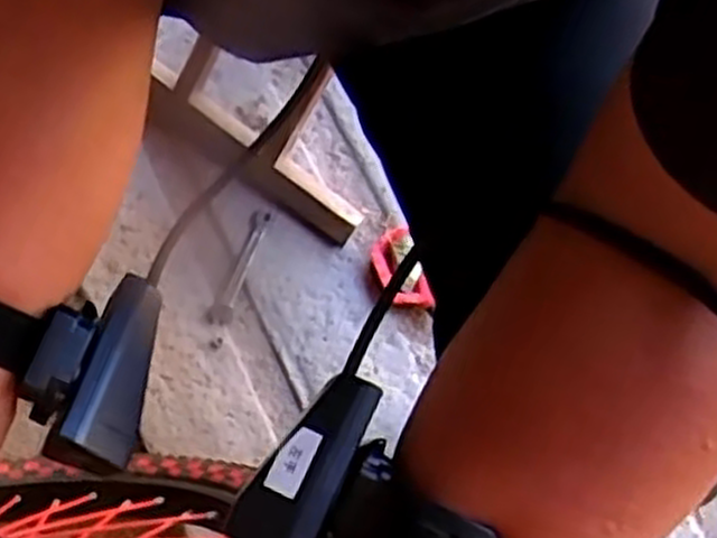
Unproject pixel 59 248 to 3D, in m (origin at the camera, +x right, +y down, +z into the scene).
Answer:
(-0.105, -0.007, 0.304)

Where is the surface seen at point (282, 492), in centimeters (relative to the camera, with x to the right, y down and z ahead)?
(-2.6, 7.7, 30.5)

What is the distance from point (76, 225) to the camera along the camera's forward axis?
30.6 centimetres

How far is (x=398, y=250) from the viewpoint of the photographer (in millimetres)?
834

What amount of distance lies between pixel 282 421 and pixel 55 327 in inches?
20.60

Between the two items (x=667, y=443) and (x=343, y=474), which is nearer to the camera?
(x=667, y=443)

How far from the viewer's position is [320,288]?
0.840 m

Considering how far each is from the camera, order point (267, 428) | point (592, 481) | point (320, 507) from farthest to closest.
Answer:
1. point (267, 428)
2. point (320, 507)
3. point (592, 481)

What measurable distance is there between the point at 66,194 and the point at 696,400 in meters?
0.209

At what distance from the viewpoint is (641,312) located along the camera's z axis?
28.0cm

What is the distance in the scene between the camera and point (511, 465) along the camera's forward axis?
0.277 metres

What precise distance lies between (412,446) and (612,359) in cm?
7.2

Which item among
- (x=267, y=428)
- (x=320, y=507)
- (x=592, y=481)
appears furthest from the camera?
(x=267, y=428)

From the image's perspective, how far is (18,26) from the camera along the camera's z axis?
0.279 m

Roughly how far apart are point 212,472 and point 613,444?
316 mm

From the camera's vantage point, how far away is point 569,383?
28.1cm

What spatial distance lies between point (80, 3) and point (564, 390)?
20.0 centimetres

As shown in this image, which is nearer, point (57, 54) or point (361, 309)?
point (57, 54)

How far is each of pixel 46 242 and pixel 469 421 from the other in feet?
0.508

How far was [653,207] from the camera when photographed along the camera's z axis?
0.926 feet

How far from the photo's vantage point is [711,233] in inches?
10.58

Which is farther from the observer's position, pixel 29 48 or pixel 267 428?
pixel 267 428

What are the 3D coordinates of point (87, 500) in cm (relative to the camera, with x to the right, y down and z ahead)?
(-22.4, 19.2, 71.5)
